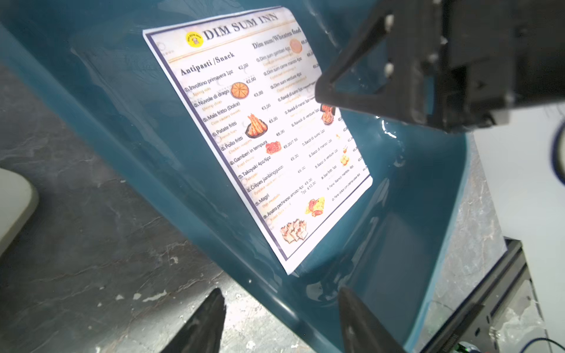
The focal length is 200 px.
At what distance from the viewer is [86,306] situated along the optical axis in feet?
0.375

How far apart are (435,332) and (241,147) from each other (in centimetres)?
31.9

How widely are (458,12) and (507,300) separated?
0.467 m

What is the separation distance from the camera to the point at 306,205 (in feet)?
0.605

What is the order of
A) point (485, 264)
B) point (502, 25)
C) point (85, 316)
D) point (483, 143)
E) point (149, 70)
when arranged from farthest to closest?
point (483, 143) > point (485, 264) > point (149, 70) > point (85, 316) > point (502, 25)

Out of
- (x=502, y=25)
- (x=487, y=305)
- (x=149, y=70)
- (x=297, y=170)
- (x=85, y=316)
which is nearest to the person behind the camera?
(x=502, y=25)

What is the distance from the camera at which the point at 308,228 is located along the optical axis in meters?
0.182

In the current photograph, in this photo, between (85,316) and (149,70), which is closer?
(85,316)

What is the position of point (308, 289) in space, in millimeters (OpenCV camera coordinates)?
(24, 91, 171)

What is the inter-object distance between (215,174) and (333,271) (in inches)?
5.30

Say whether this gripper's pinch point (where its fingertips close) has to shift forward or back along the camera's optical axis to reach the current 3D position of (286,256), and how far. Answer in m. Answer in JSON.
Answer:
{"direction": "forward", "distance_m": 0.074}

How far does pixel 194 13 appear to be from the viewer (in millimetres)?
161

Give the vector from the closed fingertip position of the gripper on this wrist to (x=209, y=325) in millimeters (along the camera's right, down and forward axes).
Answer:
(-27, 1, -22)

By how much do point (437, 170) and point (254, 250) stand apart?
0.636 feet

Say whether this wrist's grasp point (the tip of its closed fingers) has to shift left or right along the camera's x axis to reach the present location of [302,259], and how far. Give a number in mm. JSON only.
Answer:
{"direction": "right", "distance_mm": 19}

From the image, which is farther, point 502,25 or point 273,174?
point 273,174

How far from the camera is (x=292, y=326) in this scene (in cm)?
9.5

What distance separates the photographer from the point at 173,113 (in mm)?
143

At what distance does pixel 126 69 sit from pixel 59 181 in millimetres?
77

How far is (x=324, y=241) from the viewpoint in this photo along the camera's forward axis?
18.8 cm

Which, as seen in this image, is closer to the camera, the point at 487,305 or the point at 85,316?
the point at 85,316

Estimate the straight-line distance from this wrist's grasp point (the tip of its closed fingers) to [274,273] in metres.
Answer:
0.071

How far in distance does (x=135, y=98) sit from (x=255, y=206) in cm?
11.0

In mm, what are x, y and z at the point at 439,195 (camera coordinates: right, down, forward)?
(148, 15, 184)

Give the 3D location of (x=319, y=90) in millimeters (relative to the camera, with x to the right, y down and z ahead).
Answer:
(30, -64, 153)

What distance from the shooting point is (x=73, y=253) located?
0.377ft

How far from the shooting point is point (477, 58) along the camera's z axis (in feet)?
0.286
